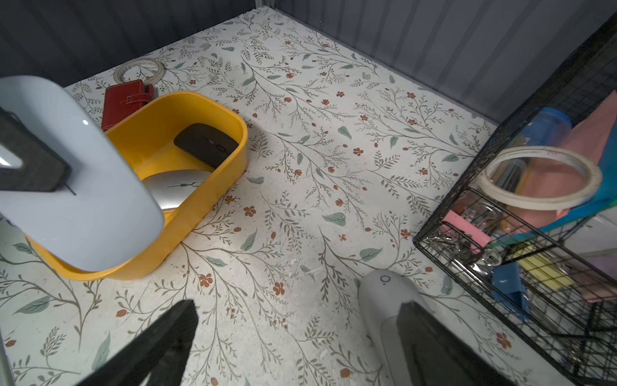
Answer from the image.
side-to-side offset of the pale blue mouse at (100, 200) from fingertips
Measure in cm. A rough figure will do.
12 left
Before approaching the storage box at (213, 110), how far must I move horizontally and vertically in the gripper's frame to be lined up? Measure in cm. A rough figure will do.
13 left, 4 up
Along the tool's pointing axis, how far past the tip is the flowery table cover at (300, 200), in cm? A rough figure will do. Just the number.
21
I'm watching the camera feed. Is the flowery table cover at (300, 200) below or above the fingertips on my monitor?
Above
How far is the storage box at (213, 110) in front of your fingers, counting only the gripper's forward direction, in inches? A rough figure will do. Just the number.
11
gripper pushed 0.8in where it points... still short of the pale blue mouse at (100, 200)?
Yes
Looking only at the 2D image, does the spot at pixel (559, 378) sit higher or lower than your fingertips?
Lower
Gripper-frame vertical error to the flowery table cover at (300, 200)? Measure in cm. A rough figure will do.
7 down
